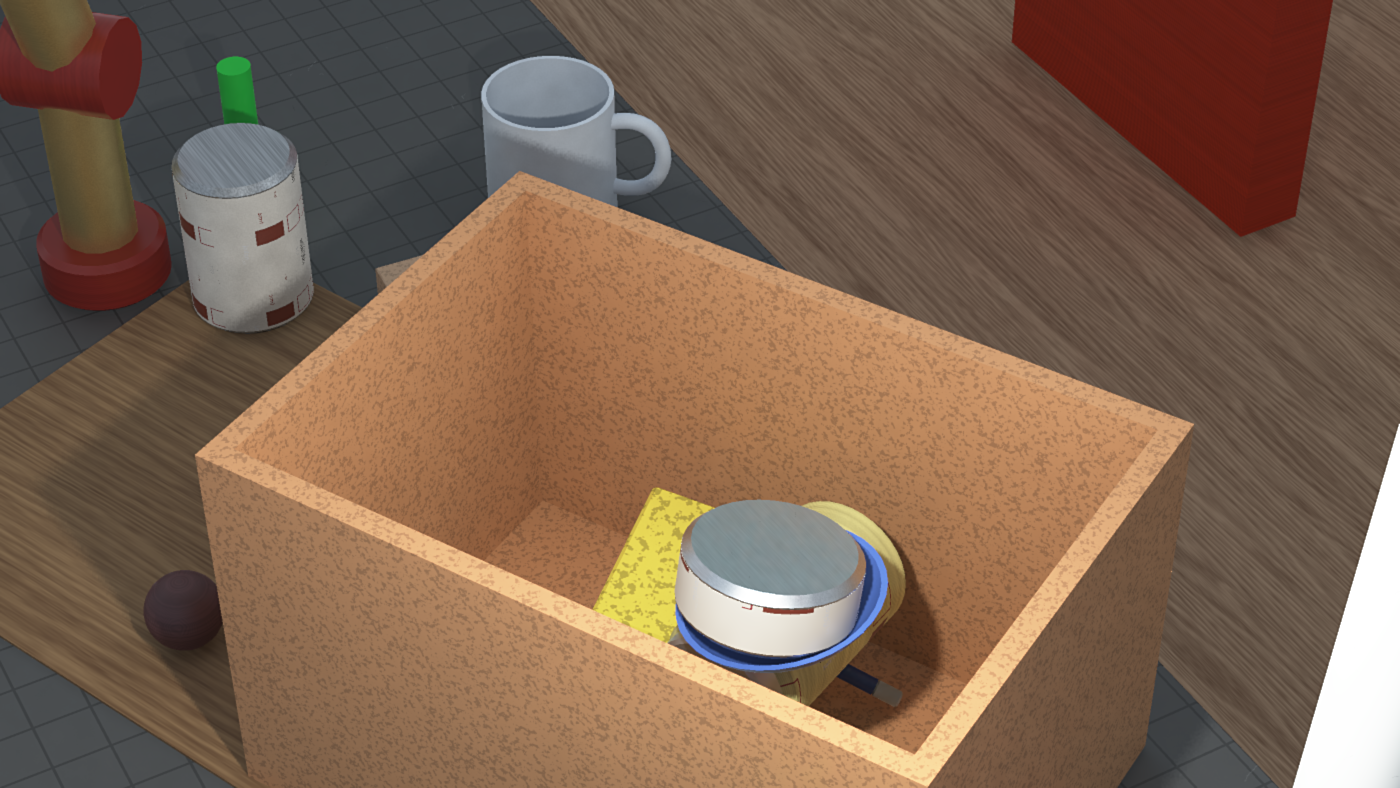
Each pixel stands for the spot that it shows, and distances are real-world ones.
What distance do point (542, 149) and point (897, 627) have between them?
0.419m

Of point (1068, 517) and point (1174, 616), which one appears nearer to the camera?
point (1068, 517)

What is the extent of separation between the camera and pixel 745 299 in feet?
4.451

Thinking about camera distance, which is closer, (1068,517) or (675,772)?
(675,772)

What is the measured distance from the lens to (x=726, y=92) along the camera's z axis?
3.065 meters

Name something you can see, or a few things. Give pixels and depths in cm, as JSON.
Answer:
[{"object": "mug", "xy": [565, 148], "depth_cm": 168.2}]

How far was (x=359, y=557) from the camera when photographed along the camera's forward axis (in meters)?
1.220

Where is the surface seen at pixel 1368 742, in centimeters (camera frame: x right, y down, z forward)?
(23.4, 12.2, 95.2)

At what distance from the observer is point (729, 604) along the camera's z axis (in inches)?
47.59

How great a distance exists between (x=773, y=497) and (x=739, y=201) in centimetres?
150.0

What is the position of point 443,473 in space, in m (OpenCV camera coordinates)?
(-0.135, 0.042, 1.429)

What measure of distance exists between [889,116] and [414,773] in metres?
1.830

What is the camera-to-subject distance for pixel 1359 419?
263.6cm

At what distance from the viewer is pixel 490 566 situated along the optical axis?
1.189 meters

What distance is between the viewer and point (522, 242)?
141.6cm

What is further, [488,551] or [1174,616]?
[1174,616]

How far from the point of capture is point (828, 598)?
1.212m

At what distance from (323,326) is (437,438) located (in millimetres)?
279
